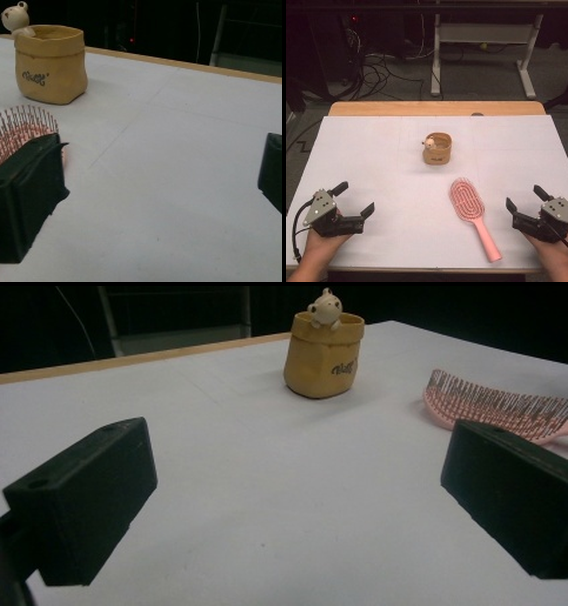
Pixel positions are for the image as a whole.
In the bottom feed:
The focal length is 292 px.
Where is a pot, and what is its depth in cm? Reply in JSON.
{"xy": [323, 351], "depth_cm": 29.2}
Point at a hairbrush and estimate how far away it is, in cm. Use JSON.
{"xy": [494, 408], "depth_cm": 28.7}
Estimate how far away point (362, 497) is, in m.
0.200
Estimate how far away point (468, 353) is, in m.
0.507
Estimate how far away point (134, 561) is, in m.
0.152
